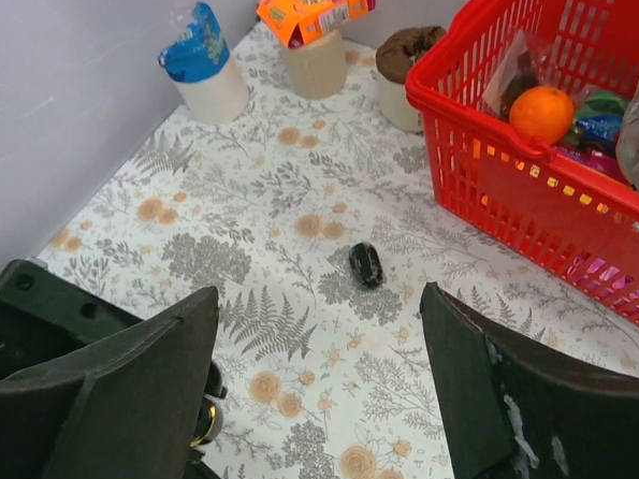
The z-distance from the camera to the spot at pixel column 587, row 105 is 22.1 in.
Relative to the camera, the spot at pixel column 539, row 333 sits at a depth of 20.1 in.
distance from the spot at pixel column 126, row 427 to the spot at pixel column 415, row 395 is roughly 18.8 in
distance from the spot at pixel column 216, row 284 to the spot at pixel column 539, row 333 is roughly 17.3 in
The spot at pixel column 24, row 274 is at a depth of 8.2 in.
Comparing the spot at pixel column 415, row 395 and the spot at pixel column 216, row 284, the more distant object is the spot at pixel column 216, row 284.
